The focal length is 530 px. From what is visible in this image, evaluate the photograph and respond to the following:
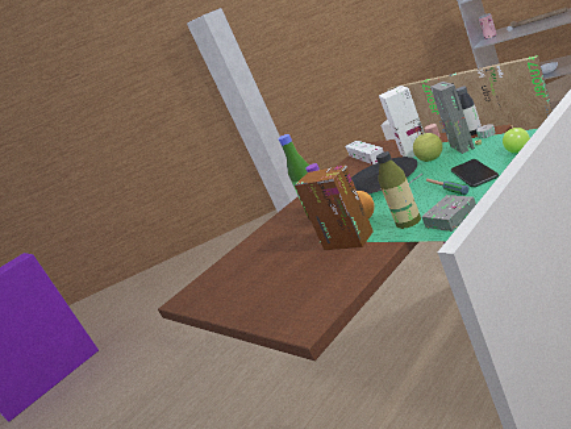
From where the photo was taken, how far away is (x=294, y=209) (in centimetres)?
152.4

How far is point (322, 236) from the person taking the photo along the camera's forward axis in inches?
46.81

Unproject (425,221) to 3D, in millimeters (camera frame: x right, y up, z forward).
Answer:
(294, -15, 1088)

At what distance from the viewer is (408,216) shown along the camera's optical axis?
1122mm

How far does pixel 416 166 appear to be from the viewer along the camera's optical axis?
1372 mm

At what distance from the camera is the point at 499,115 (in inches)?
65.47

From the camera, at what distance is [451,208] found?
1.062 m

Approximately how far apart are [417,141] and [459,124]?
11.9cm

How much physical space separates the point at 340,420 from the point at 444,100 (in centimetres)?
115.8

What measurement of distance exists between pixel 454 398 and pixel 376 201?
80.3 cm

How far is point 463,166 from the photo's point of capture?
1267 mm

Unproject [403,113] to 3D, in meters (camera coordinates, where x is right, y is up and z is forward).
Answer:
(0.330, 0.281, 1.444)

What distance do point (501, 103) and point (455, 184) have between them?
24.96 inches

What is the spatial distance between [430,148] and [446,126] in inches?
3.27

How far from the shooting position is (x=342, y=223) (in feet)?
3.731

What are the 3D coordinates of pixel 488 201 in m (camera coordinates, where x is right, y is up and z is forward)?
(0.242, 0.015, 0.610)

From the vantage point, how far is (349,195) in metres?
1.125
